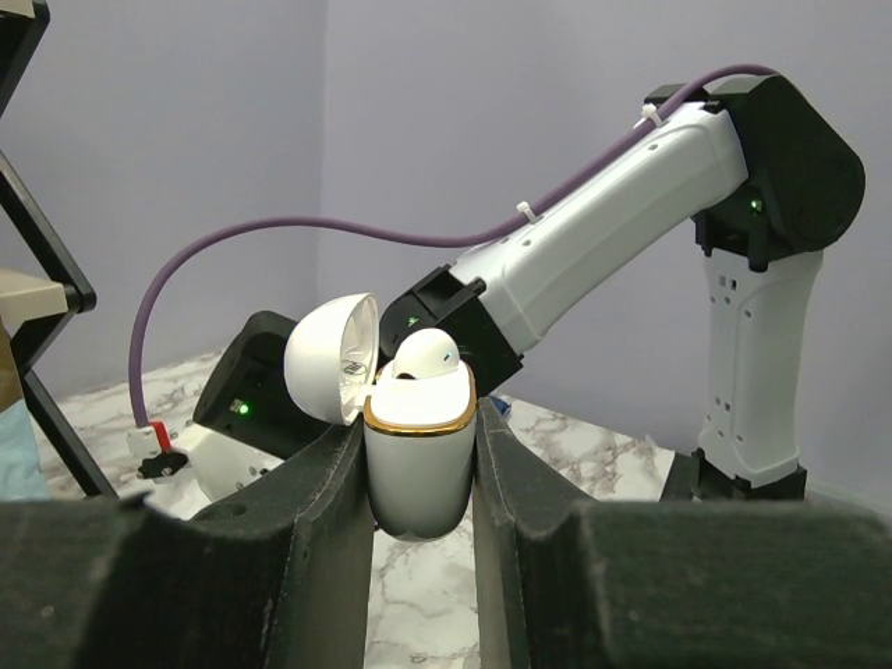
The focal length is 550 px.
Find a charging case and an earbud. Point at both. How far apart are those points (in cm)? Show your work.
Charging case: pixel (420, 421), depth ≈ 10.1 cm
Earbud: pixel (428, 351), depth ≈ 12.6 cm
Difference in the image plane ≈ 1.2 cm
Depth difference = 12.6 - 10.1 = 2.5 cm
Total distance = √(difference in the image plane² + depth difference²) = √(1.2² + 2.5²) = 2.8 cm
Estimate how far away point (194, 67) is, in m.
0.74
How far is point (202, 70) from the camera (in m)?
0.76
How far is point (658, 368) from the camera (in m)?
0.80
